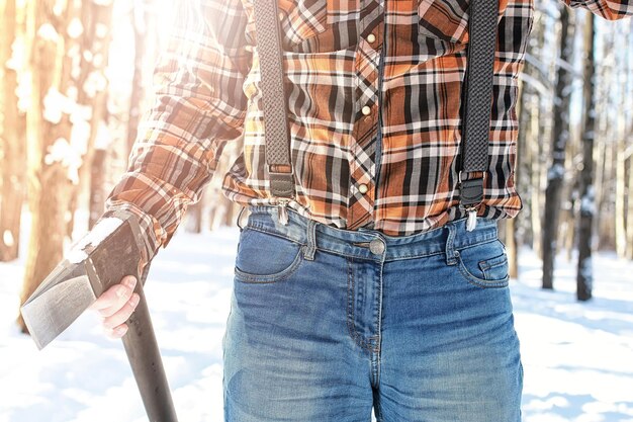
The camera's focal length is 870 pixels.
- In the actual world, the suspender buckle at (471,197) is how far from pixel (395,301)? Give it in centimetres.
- 17.5 cm.
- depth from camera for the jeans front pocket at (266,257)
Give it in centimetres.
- 122.3 cm.
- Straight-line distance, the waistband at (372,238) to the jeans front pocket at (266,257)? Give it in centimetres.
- 15.4 cm.
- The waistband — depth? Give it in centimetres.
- 118.2 cm.
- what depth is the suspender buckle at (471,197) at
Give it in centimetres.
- 119.1 cm.
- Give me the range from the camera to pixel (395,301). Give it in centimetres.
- 117.1 cm.
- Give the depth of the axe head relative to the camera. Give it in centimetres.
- 112.3 cm.
